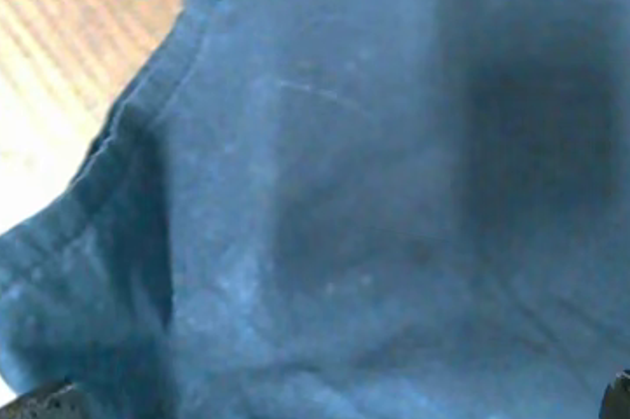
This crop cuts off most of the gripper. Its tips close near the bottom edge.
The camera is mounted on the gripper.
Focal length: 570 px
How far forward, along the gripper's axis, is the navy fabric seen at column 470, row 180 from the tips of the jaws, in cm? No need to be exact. Around 14 centimetres
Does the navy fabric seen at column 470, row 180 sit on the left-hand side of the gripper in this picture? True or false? False
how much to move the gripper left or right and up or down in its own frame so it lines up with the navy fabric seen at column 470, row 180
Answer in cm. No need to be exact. Right 5 centimetres; down 2 centimetres
